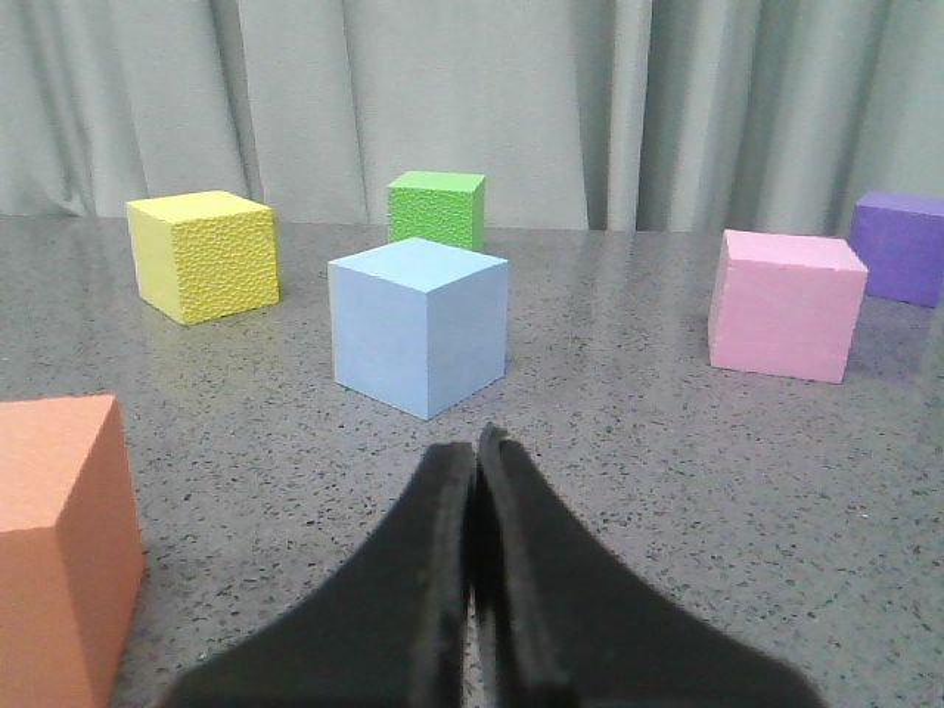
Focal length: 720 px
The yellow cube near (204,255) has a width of 3.3in.
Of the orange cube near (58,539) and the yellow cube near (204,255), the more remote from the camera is the yellow cube.
